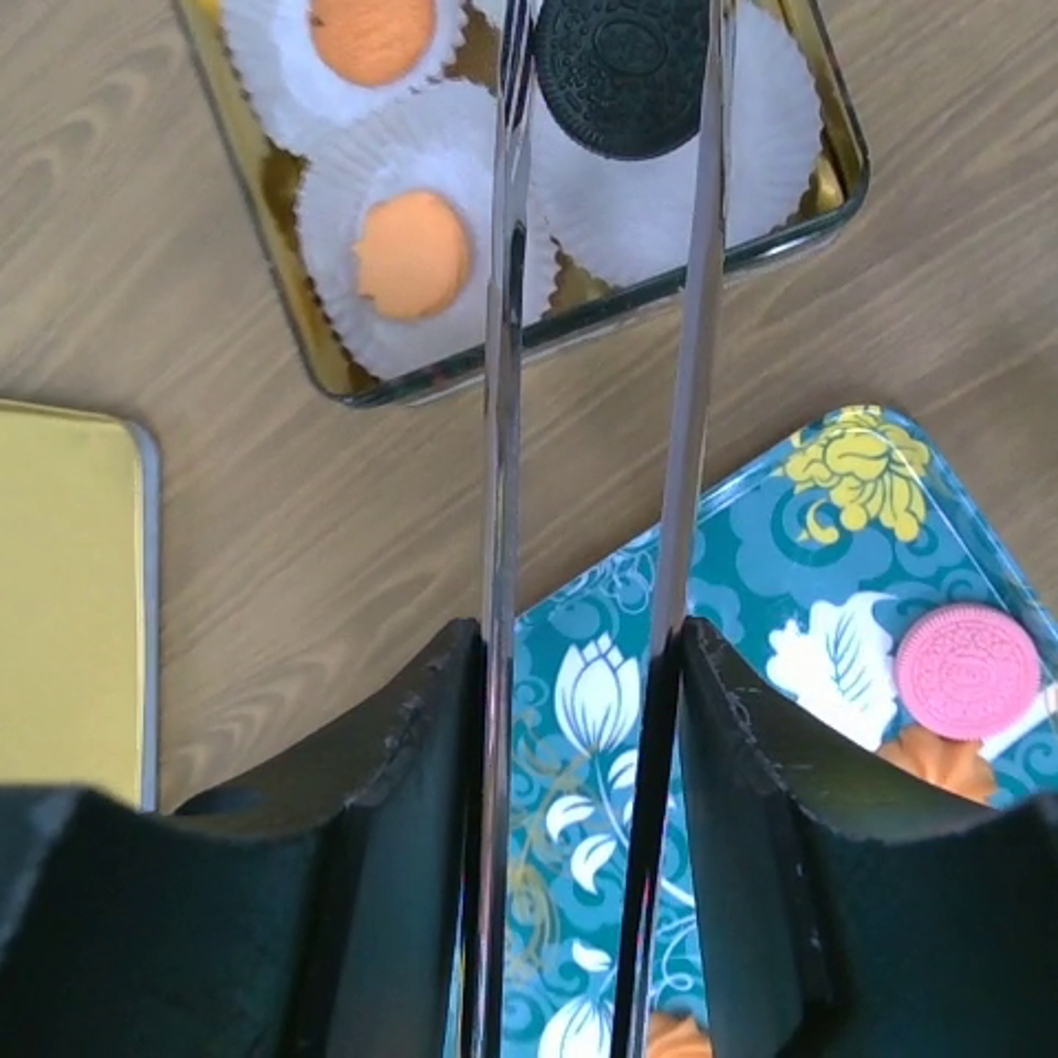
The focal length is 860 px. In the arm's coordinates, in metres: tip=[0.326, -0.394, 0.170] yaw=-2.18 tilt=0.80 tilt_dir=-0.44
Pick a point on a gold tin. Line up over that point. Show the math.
Gold tin: at (589, 307)
Spot straight below the gripper: (656, 550)
Offset right in the image ≈ -0.015 m
Offset up in the image ≈ 0.075 m
Image right, in the arm's axes = (cos(yaw), sin(yaw)) = (cos(-2.18), sin(-2.18)) = (-0.572, -0.820)
Image up, in the arm's axes = (-sin(yaw), cos(yaw)) = (0.820, -0.572)
Move = offset right · image right + offset up · image up = -0.015 · (-0.572, -0.820) + 0.075 · (0.820, -0.572) = (0.070, -0.031) m
Goal = tip + move = (0.326, -0.394) + (0.070, -0.031) = (0.396, -0.425) m
Length of the move = √(0.070² + (-0.031)²) = 0.077 m
Lined up already (within 0.02 m)? 0.077 ≥ 0.02, so no
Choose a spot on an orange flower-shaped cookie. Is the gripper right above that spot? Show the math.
Orange flower-shaped cookie: at (946, 761)
Spot straight below the gripper: (656, 550)
Offset right in the image ≈ 0.095 m
Offset up in the image ≈ -0.069 m
Image right, in the arm's axes = (cos(yaw), sin(yaw)) = (cos(-2.18), sin(-2.18)) = (-0.572, -0.820)
Image up, in the arm's axes = (-sin(yaw), cos(yaw)) = (0.820, -0.572)
Move = offset right · image right + offset up · image up = 0.095 · (-0.572, -0.820) + (-0.069) · (0.820, -0.572) = (-0.111, -0.038) m
Goal = tip + move = (0.326, -0.394) + (-0.111, -0.038) = (0.215, -0.432) m
Length of the move = √((-0.111)² + (-0.038)²) = 0.117 m
Lined up (within 0.02 m)? 0.117 ≥ 0.02, so no
